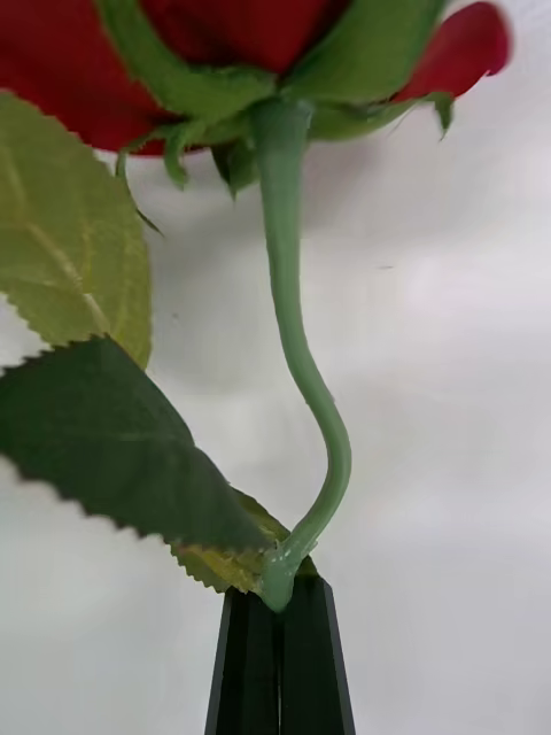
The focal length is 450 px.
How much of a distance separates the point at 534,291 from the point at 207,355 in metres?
0.092

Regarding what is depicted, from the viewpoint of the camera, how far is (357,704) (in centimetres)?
15.5

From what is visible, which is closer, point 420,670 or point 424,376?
point 424,376

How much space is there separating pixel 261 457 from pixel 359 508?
0.035 meters

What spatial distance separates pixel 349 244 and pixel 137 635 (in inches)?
5.25

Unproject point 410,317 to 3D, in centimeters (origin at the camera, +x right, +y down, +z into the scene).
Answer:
(3.8, -1.4, 12.2)

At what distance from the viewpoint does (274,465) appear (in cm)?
13.0

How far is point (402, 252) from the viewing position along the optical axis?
4.64 inches

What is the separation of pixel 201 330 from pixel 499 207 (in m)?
0.085

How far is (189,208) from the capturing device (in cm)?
11.0

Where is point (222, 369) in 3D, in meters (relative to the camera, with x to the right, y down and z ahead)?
(-0.013, 0.000, 0.121)

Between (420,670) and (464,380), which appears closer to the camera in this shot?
(464,380)

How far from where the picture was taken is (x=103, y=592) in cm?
13.5

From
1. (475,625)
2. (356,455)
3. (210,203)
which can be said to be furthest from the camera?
(475,625)

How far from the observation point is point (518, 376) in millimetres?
130

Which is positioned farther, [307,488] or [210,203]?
[307,488]

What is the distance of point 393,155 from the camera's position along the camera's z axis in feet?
0.366

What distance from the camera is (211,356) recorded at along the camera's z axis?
120mm

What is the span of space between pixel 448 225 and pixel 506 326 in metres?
0.033

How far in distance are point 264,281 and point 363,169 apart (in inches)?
1.46

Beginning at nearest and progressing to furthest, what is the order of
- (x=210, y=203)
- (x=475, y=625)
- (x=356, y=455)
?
1. (x=210, y=203)
2. (x=356, y=455)
3. (x=475, y=625)

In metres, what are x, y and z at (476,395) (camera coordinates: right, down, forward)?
(0.060, 0.008, 0.130)

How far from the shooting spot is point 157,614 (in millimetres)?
139
